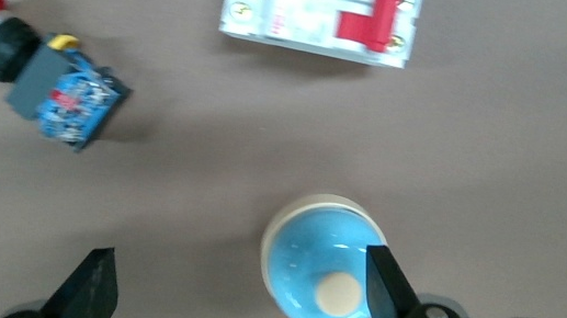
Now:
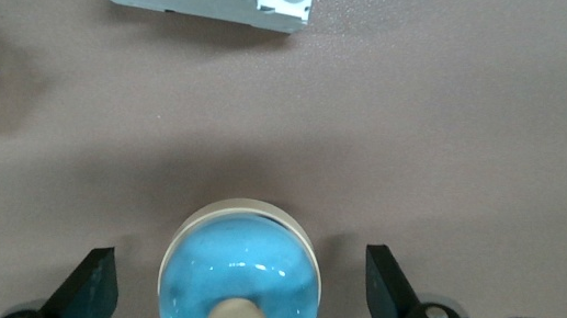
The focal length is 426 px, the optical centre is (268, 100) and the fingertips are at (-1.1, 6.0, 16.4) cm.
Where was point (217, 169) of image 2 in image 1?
[307, 169]
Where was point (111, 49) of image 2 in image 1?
[226, 74]
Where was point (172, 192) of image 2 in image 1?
[270, 185]
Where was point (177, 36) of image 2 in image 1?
[280, 64]
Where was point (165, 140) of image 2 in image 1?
[266, 147]
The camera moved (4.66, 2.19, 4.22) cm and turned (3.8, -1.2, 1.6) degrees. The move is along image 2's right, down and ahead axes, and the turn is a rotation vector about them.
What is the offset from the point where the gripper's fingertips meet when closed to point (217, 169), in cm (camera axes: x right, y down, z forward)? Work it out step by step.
In image 1: (307, 169)
Lens distortion: small
Corrected for the turn = (307, 169) rotated by (-3.8, 1.2, -1.6) degrees = (319, 197)
Shift in x = 319 − 217 = 102 px
Pixels from centre = 319 − 268 = 51 px
Depth = (focal length × move right − pixels from centre × move ahead) ÷ shift = (426 × 4.66 − 51 × 4.22) ÷ 102 = (1985.16 − 215.22) ÷ 102 = 1769.94 ÷ 102 = 17.4 cm
Right of the camera = (x − centre x) × depth ÷ focal length = (217 − 268) × 17.4 ÷ 426 = -2.1 cm
Down from the camera = (y − centre y) × depth ÷ focal length = (169 − 100) × 17.4 ÷ 426 = 2.8 cm
Offset = (right, down, depth) − fingertips = (-2.1, 2.8, 17.4) − (-1.1, 6.0, 16.4) = (-1.0, -3.2, 1.0) cm
Between the fingers? no
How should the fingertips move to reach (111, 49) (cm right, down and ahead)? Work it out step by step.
In image 1: (226, 74)
Lens distortion: small
Corrected for the turn = (226, 74) rotated by (-3.8, 1.2, -1.6) degrees = (235, 103)
Shift in x = 235 − 111 = 124 px
Pixels from centre = 235 − 268 = -33 px
Depth = (focal length × move right − pixels from centre × move ahead) ÷ shift = (426 × 4.66 − (-33) × 4.22) ÷ 124 = (1985.16 − (-139.26)) ÷ 124 = 2124.42 ÷ 124 = 17.1 cm
Right of the camera = (x − centre x) × depth ÷ focal length = (111 − 268) × 17.1 ÷ 426 = -6.3 cm
Down from the camera = (y − centre y) × depth ÷ focal length = (49 − 100) × 17.1 ÷ 426 = -2.0 cm
Offset = (right, down, depth) − fingertips = (-6.3, -2.0, 17.1) − (-1.1, 6.0, 16.4) = (-5.2, -8.0, 0.7) cm
Between the fingers? no
